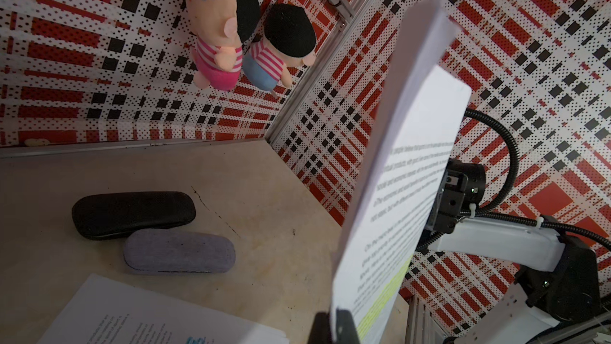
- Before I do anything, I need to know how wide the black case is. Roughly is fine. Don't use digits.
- six centimetres
